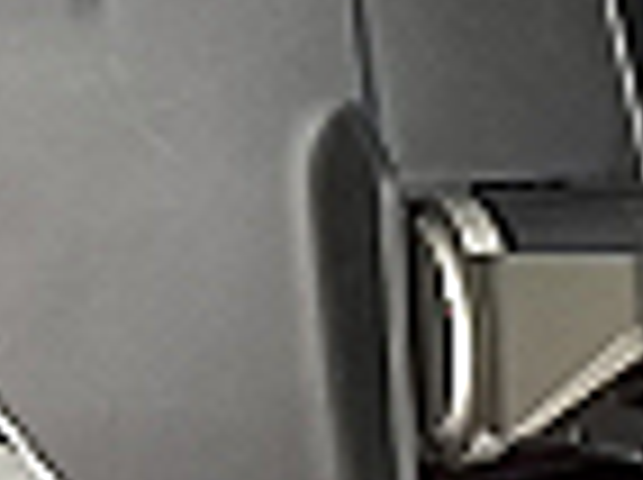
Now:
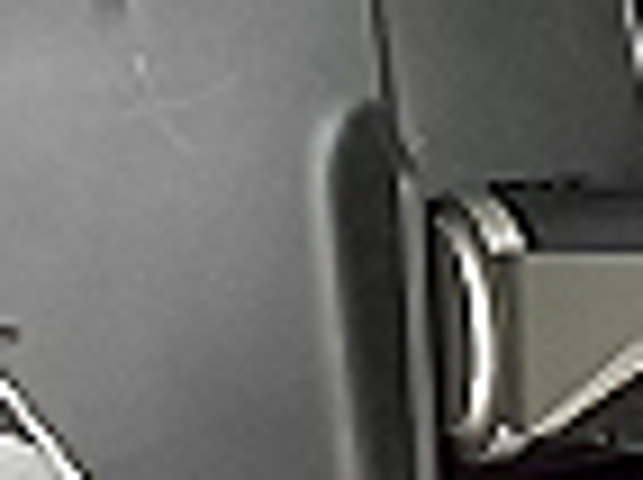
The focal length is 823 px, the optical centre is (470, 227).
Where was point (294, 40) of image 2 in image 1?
[274, 41]
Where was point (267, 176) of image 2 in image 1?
[247, 178]
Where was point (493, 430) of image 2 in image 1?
[474, 430]
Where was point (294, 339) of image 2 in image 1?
[275, 342]
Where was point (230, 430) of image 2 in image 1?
[211, 434]
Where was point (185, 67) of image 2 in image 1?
[163, 69]
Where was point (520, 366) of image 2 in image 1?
[500, 367]
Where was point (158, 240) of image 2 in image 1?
[136, 243]
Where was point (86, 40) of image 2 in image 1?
[62, 41]
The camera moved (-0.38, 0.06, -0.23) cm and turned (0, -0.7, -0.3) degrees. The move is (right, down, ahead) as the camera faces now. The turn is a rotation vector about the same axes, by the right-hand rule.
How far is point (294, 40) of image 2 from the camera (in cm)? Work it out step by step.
Same point in image 1: (274, 41)
Lens distortion: small
Corrected for the turn = (274, 41) rotated by (0, 0.7, 0.3) degrees = (286, 41)
Disparity in x = 286 - 294 = -8 px, too small to triangulate
Depth ≈ 41.8 cm
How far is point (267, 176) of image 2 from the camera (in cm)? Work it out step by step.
Same point in image 1: (247, 178)
Lens distortion: small
Corrected for the turn = (247, 178) rotated by (0, 0.7, 0.3) degrees = (258, 177)
Disparity in x = 258 - 267 = -9 px, too small to triangulate
Depth ≈ 40.3 cm
